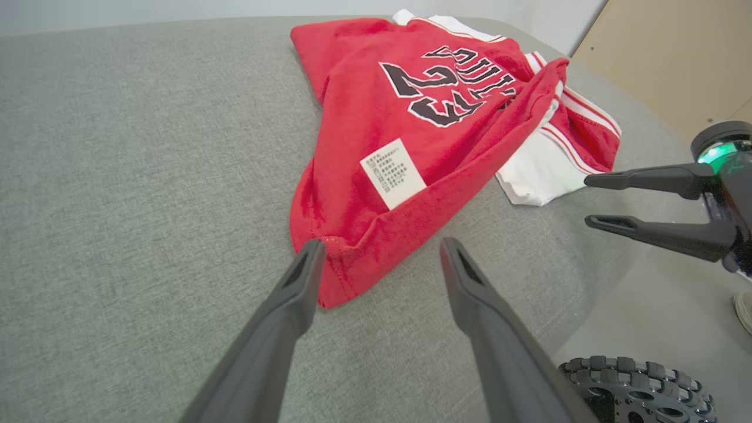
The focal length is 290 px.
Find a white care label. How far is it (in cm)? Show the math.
Position in the image: (388, 165)
Opposite edges: (379, 149), (409, 197)
Span in the image = sqrt((409 - 379)^2 + (197 - 149)^2) = 57 px
True span ≈ 3.1 cm
Distance = focal length * true span / span in the image = 290 * 3.1 / 57 = 15.8 cm
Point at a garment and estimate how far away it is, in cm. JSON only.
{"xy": [437, 98], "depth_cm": 24.9}
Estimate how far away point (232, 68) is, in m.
0.244
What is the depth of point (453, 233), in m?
0.200
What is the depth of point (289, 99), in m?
0.229
